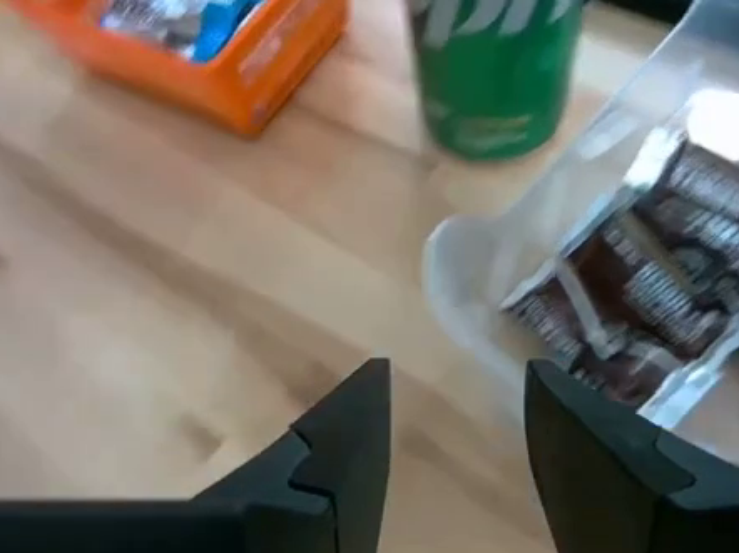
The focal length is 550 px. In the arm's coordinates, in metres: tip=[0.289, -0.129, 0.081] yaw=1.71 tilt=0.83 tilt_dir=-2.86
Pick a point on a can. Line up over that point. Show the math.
Can: at (497, 76)
Going straight down, the gripper lands at: (490, 466)
Offset right in the image ≈ 0.012 m
Offset up in the image ≈ 0.123 m
Image right, in the arm's axes = (cos(yaw), sin(yaw)) = (cos(1.71), sin(1.71)) = (-0.139, 0.990)
Image up, in the arm's axes = (-sin(yaw), cos(yaw)) = (-0.990, -0.139)
Move = offset right * image right + offset up * image up = 0.012 * (-0.139, 0.990) + 0.123 * (-0.990, -0.139) = (-0.123, -0.005) m
New position = tip + move = (0.289, -0.129) + (-0.123, -0.005) = (0.166, -0.134) m
Length of the move = sqrt((-0.123)^2 + (-0.005)^2) = 0.123 m
Lined up to begin with (within 0.02 m)? 0.123 >= 0.02, so no
